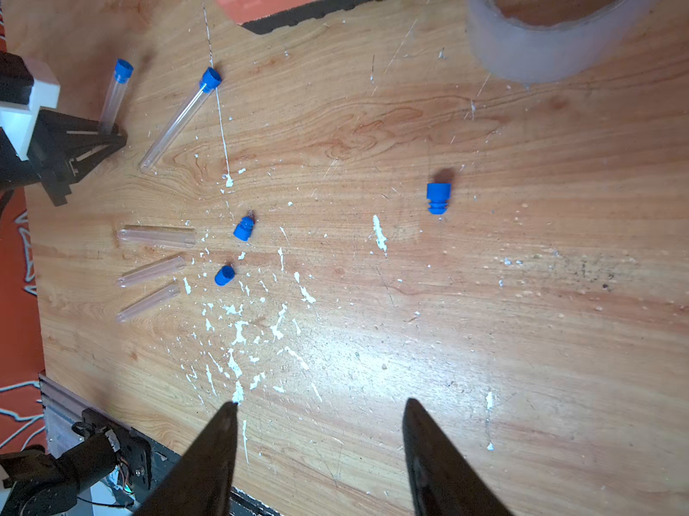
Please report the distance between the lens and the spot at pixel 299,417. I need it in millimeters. 298 mm
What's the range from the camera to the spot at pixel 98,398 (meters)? 0.483 m
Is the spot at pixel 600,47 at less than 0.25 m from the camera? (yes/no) Yes
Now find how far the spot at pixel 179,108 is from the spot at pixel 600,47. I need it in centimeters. 37.3 cm
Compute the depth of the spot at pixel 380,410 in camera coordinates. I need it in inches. 10.2 in
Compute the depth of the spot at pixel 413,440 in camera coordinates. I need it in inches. 3.6 in
